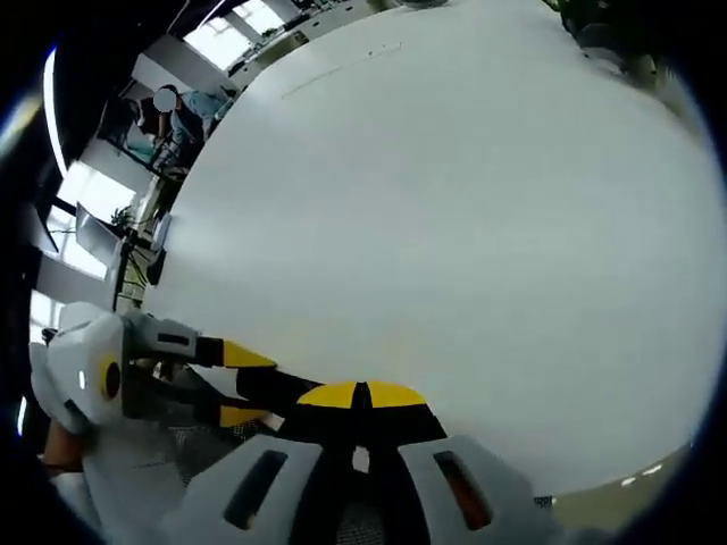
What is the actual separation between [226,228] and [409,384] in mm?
315

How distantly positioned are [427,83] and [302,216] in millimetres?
225

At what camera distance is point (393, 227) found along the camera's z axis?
17.9 cm

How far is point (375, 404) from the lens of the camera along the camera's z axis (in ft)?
0.264

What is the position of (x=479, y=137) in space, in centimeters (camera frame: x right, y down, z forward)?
(10.3, -11.8, 16.7)

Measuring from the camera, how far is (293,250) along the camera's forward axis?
0.222 metres

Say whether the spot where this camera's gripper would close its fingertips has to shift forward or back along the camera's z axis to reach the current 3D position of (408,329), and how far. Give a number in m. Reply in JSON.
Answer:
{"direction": "forward", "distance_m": 0.023}

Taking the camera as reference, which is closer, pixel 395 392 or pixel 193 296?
pixel 395 392

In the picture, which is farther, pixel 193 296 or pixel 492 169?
pixel 193 296

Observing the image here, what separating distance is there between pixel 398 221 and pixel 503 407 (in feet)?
0.491

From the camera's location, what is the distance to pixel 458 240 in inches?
6.04

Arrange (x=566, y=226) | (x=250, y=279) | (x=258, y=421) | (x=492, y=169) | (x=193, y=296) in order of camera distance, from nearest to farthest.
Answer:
(x=566, y=226)
(x=492, y=169)
(x=258, y=421)
(x=250, y=279)
(x=193, y=296)

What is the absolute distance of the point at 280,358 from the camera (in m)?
0.191

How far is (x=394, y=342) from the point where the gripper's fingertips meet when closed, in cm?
2.9

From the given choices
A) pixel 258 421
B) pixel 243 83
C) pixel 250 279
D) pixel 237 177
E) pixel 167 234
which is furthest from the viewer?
pixel 243 83

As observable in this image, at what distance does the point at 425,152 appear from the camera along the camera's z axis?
18.8 centimetres

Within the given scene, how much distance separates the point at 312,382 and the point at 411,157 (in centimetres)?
20.6

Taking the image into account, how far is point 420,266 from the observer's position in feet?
0.527

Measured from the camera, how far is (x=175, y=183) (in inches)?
66.27

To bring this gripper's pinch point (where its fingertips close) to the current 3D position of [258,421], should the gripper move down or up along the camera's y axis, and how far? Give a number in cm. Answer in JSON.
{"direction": "down", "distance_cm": 8.2}

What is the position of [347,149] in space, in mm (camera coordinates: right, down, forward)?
(-16, -134, 236)

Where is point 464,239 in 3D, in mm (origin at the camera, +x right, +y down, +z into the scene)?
(69, -23, 152)

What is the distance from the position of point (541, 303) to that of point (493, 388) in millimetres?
59

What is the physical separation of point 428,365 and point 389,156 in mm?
181

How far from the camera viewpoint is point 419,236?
168mm

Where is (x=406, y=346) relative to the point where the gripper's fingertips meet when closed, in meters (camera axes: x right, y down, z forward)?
(0.017, -0.007, 0.020)

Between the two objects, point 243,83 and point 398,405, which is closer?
point 398,405
